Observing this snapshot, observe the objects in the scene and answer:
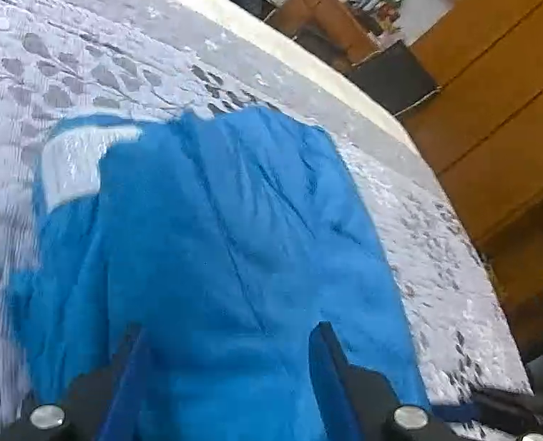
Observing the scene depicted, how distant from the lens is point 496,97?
1813 mm

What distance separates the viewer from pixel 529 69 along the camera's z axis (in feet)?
5.613

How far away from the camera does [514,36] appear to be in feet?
5.823

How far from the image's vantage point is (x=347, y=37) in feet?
8.241

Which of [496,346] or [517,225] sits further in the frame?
[517,225]

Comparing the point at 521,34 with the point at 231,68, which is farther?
the point at 521,34

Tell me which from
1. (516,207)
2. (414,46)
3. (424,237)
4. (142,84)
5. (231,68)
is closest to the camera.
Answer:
(142,84)

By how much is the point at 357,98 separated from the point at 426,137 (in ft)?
4.021

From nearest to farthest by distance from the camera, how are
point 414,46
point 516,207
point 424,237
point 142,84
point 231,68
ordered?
point 142,84 → point 231,68 → point 424,237 → point 516,207 → point 414,46

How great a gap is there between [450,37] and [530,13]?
1.544 feet

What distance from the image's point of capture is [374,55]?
228.8cm

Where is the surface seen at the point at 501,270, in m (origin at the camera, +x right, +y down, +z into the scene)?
(1.117, 0.235, 1.911)

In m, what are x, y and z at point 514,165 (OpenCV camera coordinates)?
(1.075, -0.243, 1.718)

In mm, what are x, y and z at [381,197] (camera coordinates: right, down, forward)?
(180, -37, 702)

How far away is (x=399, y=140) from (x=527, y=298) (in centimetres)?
134.0

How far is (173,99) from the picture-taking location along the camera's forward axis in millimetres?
426

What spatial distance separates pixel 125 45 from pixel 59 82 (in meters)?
0.126

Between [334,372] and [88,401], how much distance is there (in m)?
0.057

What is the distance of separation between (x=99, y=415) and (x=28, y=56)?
334mm

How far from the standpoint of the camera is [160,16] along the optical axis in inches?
20.17

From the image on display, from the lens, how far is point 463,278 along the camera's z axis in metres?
0.819

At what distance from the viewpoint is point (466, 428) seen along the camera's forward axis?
31.9cm

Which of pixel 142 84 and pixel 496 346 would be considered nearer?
pixel 142 84
